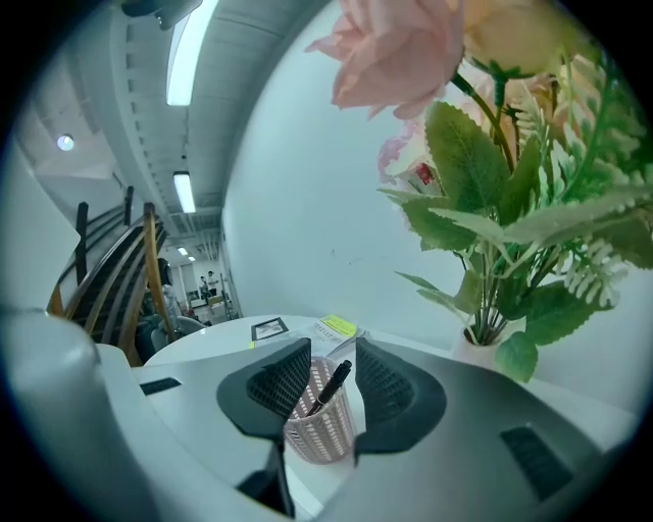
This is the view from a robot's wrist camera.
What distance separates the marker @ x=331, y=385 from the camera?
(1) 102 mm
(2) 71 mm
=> 1
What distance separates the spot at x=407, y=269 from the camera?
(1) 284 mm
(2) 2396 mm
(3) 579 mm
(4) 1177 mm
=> 1
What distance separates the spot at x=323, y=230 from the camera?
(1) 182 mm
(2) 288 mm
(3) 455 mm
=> 3
